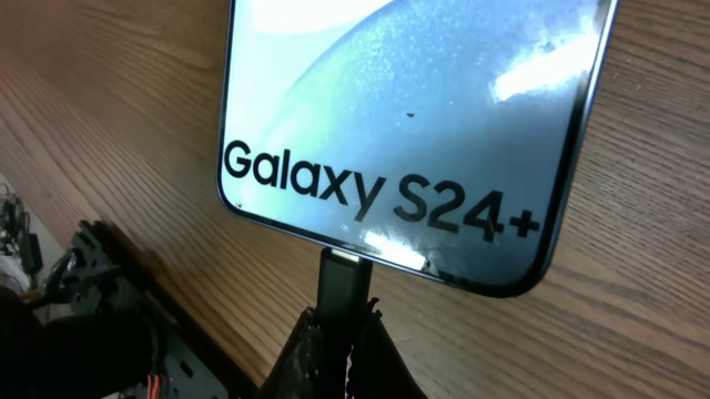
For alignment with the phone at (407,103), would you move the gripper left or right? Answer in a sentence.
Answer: For the phone, it's right.
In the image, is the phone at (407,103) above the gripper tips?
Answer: Yes.
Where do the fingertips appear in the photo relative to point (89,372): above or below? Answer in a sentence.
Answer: In the photo, the fingertips are above point (89,372).
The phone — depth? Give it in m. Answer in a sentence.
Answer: That's 0.069 meters.
